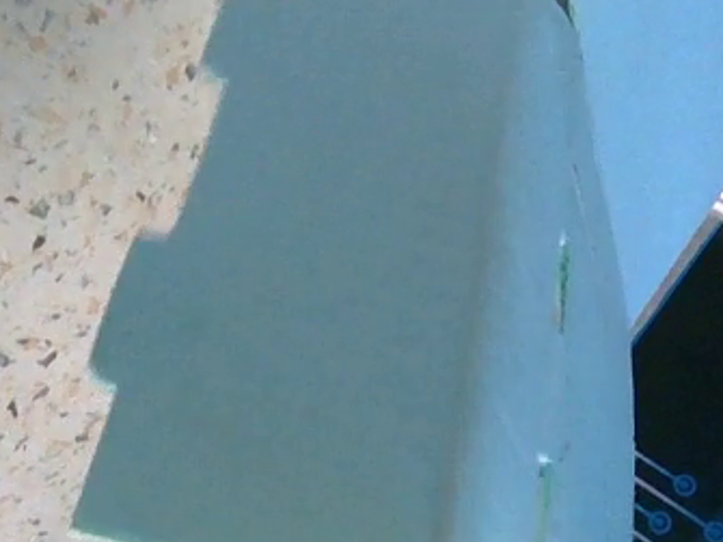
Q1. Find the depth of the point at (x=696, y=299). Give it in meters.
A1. 0.724 meters

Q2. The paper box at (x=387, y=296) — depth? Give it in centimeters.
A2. 11.1 centimeters

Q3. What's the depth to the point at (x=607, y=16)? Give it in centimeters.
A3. 25.2 centimeters

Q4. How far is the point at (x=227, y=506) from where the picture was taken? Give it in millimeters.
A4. 99 millimeters

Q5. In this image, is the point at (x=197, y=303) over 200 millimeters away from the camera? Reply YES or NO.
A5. NO

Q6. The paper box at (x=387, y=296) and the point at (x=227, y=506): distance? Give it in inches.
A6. 1.3 inches

